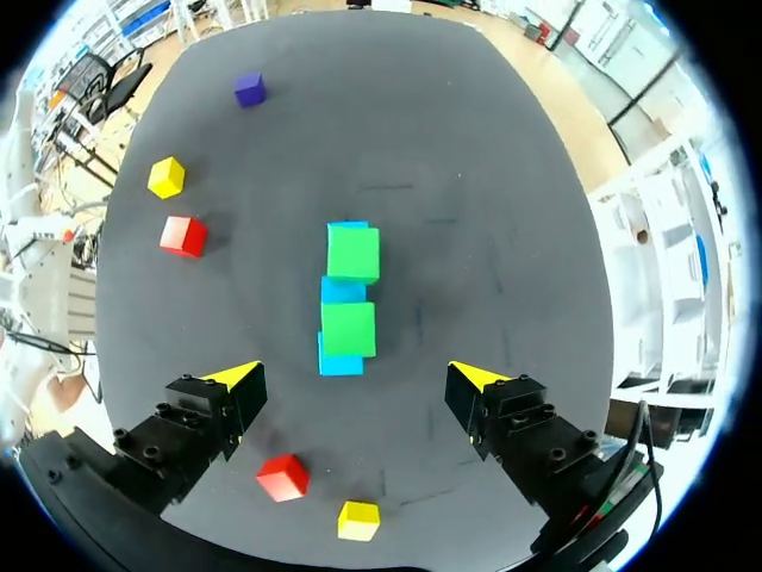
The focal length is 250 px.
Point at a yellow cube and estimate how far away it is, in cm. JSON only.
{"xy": [168, 173], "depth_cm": 17.8}
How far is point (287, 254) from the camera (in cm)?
20.1
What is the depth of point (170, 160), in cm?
18.0
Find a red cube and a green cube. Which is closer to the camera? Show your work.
Red cube: at (183, 237), depth ≈ 16.8 cm
Green cube: at (348, 322), depth ≈ 13.8 cm
Compare the depths: 13.8 < 16.8
Closer to the camera: green cube
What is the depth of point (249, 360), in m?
0.18
